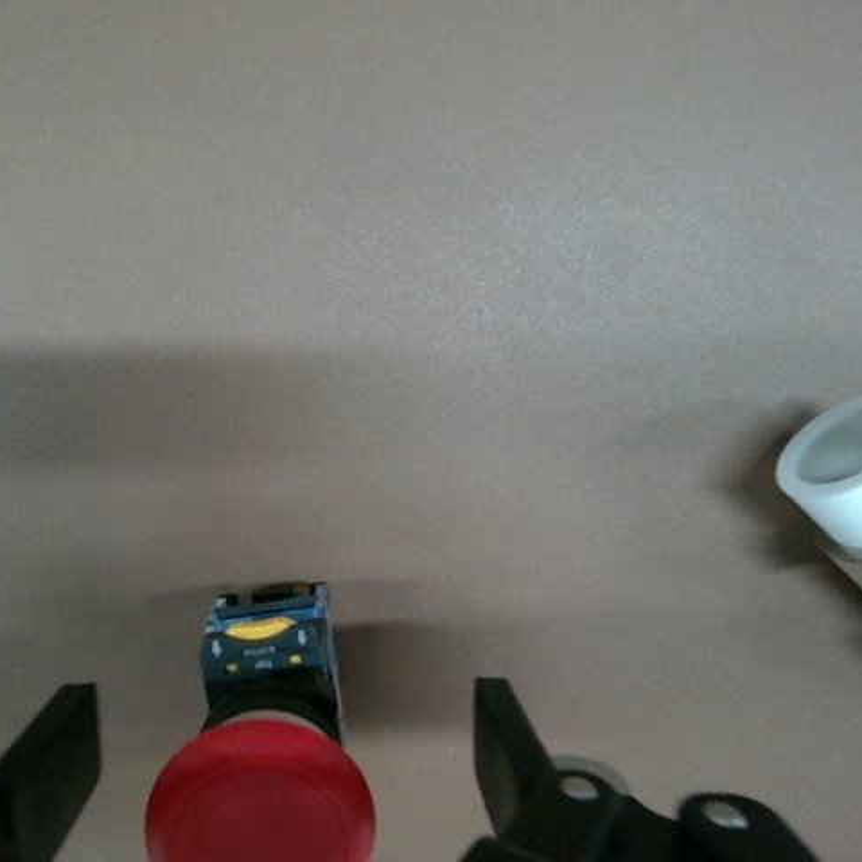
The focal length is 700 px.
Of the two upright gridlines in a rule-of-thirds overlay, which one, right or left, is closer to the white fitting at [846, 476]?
right
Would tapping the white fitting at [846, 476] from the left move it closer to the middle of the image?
no
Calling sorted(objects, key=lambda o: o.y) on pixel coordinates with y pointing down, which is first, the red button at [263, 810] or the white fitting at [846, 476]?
the white fitting
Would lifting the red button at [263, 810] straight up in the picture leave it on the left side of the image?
yes
